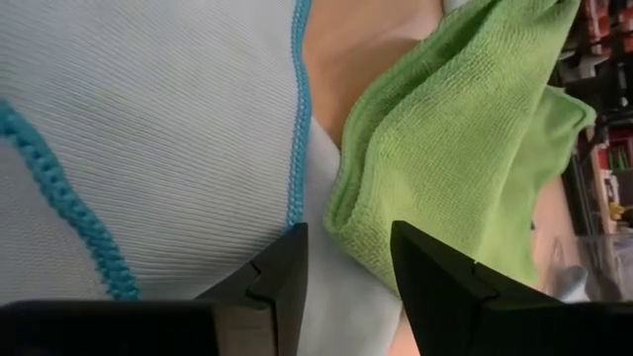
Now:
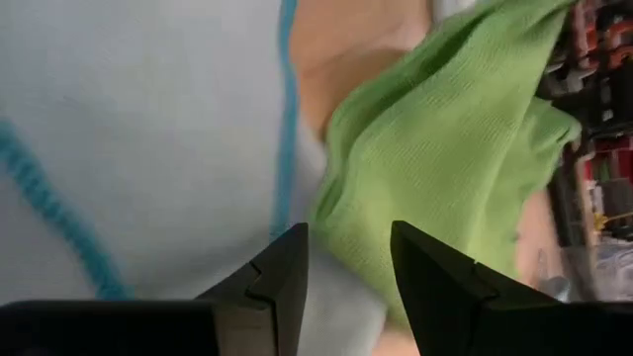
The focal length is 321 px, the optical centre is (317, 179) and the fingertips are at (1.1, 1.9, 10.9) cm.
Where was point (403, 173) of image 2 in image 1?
[419, 165]
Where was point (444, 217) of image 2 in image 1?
[463, 205]
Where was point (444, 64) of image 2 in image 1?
[461, 49]
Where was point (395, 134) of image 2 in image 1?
[413, 123]
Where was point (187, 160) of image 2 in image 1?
[200, 159]
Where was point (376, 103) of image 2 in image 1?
[395, 91]
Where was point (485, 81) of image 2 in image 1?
[501, 65]
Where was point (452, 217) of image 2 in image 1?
[472, 204]
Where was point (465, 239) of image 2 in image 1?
[480, 230]
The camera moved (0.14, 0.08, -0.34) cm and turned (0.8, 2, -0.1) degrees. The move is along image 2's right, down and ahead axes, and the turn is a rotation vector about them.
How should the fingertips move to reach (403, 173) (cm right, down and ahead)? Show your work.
In image 1: (419, 165)
Lens distortion: small
Corrected for the turn = (419, 165) rotated by (-0.8, -2, 0.1) degrees = (407, 170)
Disparity in x = 407 - 403 = 4 px, too small to triangulate
Depth by eye: about 14.9 cm
Right of the camera = (x - centre x) * depth / focal length = (403 - 317) * 14.9 / 321 = 4.0 cm
Down from the camera = (y - centre y) * depth / focal length = (173 - 179) * 14.9 / 321 = -0.3 cm
Offset = (right, down, depth) - fingertips = (4.0, -0.3, 14.9) - (1.1, 1.9, 10.9) = (2.9, -2.2, 4.0) cm
Between the fingers? no
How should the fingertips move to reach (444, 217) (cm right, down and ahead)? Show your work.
In image 1: (463, 205)
Lens distortion: small
Corrected for the turn = (463, 205) rotated by (-0.8, -2, 0.1) degrees = (450, 209)
Disparity in y = 209 - 217 = -8 px, too small to triangulate
Depth by eye: about 15.7 cm
Right of the camera = (x - centre x) * depth / focal length = (444 - 317) * 15.7 / 321 = 6.2 cm
Down from the camera = (y - centre y) * depth / focal length = (217 - 179) * 15.7 / 321 = 1.9 cm
Offset = (right, down, depth) - fingertips = (6.2, 1.9, 15.7) - (1.1, 1.9, 10.9) = (5.1, 0.0, 4.8) cm
Between the fingers? no
